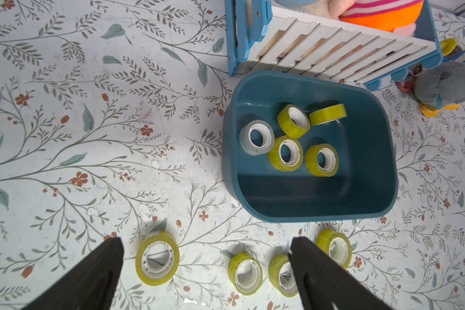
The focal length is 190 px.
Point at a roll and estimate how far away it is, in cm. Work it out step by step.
Location: (292, 119)
Opposite edges: (282, 110), (305, 133)
Span in pixels = sqrt((305 - 282)**2 + (133 - 110)**2) = 33 px
True span ~ 4.7 cm
Depth = focal length * true span / span in pixels = 190 * 4.7 / 33 = 27.1 cm
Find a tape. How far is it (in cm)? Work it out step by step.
Location: (156, 257)
Opposite edges: (135, 261), (179, 255)
Span in pixels = sqrt((179 - 135)**2 + (261 - 255)**2) = 44 px
True span ~ 4.7 cm
Depth = focal length * true span / span in pixels = 190 * 4.7 / 44 = 20.3 cm
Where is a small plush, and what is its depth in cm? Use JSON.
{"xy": [379, 1], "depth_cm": 25.4}
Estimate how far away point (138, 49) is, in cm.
25.3
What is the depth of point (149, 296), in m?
0.215
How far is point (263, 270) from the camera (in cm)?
25.4
